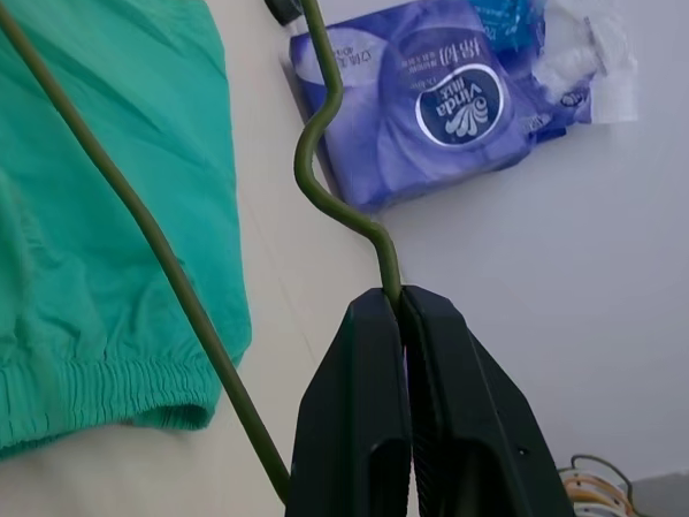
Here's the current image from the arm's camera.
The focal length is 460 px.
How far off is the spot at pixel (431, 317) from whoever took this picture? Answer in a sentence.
The spot at pixel (431, 317) sits about 79 mm away.
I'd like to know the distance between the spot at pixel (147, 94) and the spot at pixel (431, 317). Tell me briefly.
Best guess: 275 mm.
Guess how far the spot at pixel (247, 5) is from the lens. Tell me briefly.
Looks like 572 mm.
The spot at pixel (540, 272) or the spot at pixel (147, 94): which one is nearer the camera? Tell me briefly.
The spot at pixel (147, 94), it seems.
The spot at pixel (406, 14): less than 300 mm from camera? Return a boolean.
false
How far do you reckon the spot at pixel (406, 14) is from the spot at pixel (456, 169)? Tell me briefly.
222 mm
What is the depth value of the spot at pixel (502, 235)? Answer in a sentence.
It's roughly 710 mm from the lens.
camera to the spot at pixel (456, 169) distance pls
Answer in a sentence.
That's 593 mm.
